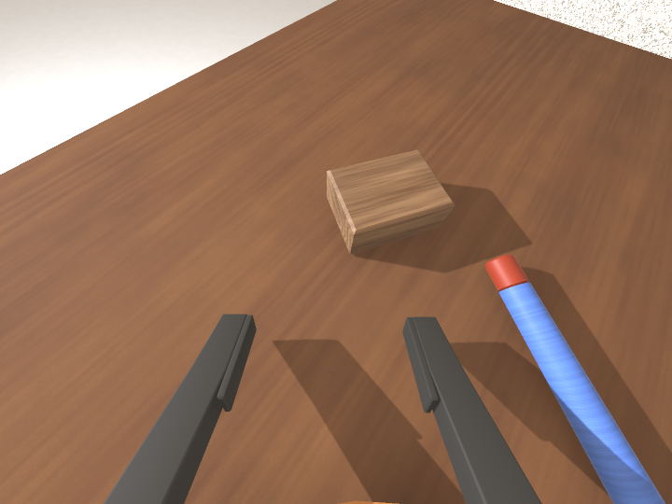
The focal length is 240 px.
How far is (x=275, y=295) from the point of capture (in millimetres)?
116

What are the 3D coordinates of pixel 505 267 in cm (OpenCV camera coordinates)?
(7.9, 0.7, 11.2)

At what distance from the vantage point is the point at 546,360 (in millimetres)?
98

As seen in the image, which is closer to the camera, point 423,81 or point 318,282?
point 318,282

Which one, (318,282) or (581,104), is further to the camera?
(581,104)

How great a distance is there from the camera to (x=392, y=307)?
0.377 ft

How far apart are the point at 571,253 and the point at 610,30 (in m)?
0.298

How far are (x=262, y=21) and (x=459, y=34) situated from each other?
2.377m

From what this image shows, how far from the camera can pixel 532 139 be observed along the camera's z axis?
0.557ft

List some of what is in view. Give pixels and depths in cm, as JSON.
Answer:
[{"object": "block", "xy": [386, 200], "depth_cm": 11.3}, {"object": "marker", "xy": [573, 388], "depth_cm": 9.2}]

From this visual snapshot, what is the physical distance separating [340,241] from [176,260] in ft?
0.274

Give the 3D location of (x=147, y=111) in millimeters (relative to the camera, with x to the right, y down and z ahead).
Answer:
(-132, -99, 170)

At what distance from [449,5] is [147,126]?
0.322 meters

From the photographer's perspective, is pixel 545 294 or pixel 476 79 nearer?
pixel 545 294

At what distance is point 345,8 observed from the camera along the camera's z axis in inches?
9.74

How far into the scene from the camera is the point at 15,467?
0.086 m

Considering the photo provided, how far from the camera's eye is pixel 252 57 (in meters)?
0.203

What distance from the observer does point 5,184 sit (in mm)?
139
